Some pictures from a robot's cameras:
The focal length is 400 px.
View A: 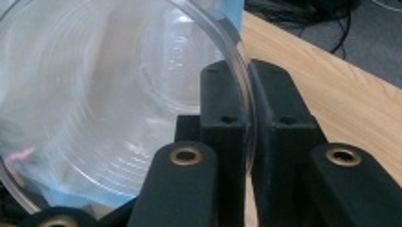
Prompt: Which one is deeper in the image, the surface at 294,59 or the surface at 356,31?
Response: surface at 356,31

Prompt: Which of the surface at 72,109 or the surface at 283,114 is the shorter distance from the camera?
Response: surface at 283,114

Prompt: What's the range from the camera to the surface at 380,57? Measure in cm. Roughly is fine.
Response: 156

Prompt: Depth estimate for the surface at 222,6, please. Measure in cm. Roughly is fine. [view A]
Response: 31

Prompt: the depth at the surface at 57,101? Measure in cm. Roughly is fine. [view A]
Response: 15

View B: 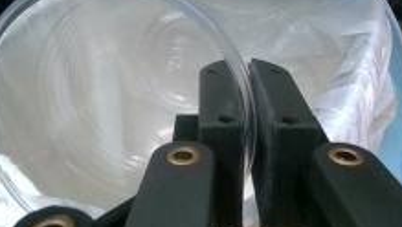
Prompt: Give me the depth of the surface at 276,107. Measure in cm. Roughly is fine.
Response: 8

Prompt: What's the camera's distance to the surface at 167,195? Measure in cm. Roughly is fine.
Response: 6

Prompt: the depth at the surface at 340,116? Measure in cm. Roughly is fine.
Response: 13

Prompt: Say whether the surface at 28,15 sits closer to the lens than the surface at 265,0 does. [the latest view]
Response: Yes

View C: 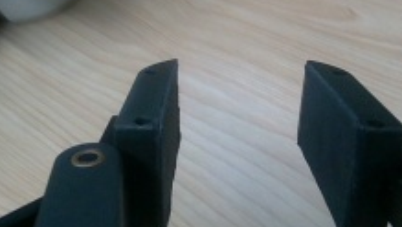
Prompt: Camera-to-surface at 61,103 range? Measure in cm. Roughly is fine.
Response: 23

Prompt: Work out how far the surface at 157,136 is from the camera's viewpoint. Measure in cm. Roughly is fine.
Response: 7

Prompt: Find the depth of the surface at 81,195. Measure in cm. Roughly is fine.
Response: 6

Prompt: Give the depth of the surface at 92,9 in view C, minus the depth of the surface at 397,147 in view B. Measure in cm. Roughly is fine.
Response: 6

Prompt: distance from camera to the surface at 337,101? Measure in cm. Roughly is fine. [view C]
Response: 8

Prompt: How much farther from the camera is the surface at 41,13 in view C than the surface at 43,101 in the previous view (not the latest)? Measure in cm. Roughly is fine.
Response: 11

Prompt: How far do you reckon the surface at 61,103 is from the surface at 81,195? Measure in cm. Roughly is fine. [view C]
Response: 18

